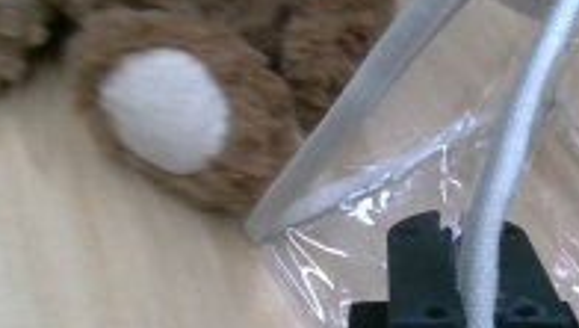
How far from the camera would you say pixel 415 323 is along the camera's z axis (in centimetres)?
7.6

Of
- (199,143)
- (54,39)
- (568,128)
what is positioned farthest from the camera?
(568,128)

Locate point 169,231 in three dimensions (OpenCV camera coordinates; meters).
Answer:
(-0.047, 0.028, 0.269)

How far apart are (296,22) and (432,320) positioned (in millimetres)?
222

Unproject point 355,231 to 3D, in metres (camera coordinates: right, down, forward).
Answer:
(0.030, 0.030, 0.285)

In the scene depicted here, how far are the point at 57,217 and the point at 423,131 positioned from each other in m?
0.174

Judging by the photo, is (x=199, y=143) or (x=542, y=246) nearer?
(x=199, y=143)

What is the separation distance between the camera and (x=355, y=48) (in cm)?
28.3

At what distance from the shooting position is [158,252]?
262 millimetres

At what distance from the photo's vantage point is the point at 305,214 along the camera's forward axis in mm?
282

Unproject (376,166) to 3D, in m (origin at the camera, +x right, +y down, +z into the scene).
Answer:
(0.042, 0.002, 0.308)

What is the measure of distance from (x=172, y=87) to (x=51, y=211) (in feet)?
0.240

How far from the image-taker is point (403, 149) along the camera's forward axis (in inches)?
12.53

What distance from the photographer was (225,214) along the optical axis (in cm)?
27.7

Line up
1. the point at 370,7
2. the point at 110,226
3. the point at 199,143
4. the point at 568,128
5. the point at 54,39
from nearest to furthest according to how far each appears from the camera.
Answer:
the point at 199,143 → the point at 110,226 → the point at 370,7 → the point at 54,39 → the point at 568,128

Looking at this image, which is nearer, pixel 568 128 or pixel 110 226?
pixel 110 226

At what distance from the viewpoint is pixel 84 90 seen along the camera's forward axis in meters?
0.254

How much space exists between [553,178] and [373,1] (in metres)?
0.133

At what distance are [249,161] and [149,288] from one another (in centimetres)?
6.2

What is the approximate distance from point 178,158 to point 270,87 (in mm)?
43

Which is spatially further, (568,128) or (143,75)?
(568,128)

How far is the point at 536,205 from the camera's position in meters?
0.310

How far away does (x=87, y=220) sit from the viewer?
267 mm
